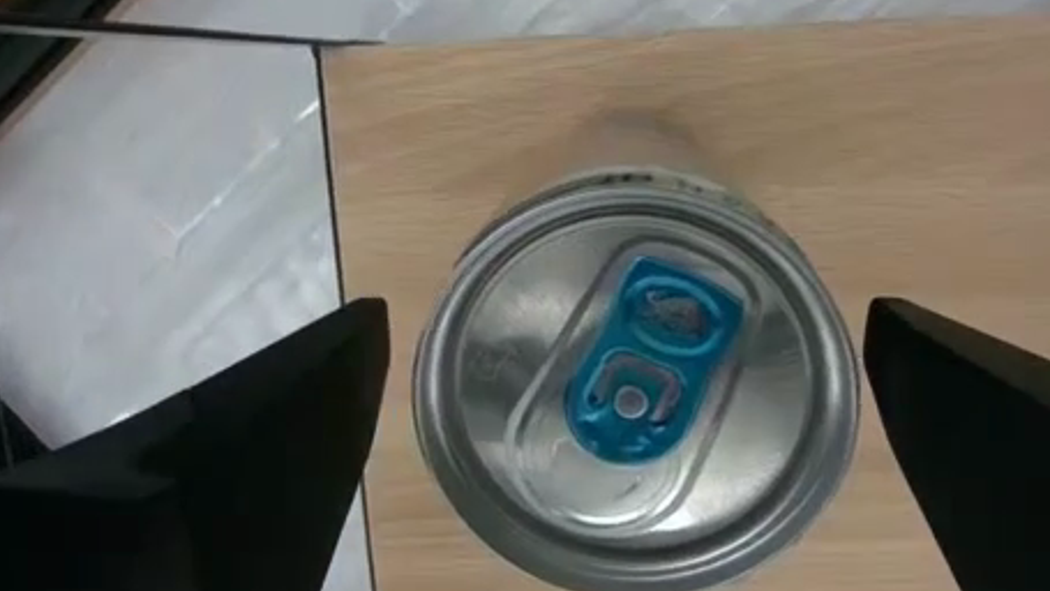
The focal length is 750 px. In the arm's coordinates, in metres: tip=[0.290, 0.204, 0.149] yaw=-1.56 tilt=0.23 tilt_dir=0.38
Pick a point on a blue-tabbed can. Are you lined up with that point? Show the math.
Blue-tabbed can: pixel (631, 379)
Going straight down, the gripper lands at: (620, 329)
Offset right in the picture ≈ 0.001 m
Offset up in the picture ≈ 0.001 m
Picture right, in the arm's axes = (cos(yaw), sin(yaw)) = (cos(-1.56), sin(-1.56)) = (0.011, -1.000)
Picture up, in the arm's axes = (-sin(yaw), cos(yaw)) = (1.000, 0.011)
Move = offset right * picture right + offset up * picture up = 0.001 * (0.011, -1.000) + 0.001 * (1.000, 0.011) = (0.001, -0.001) m
New position = tip + move = (0.290, 0.204) + (0.001, -0.001) = (0.291, 0.203) m
Distance to move = sqrt(0.001^2 + (-0.001)^2) = 0.001 m
Lined up (within 0.02 m)? 0.001 < 0.02, so yes
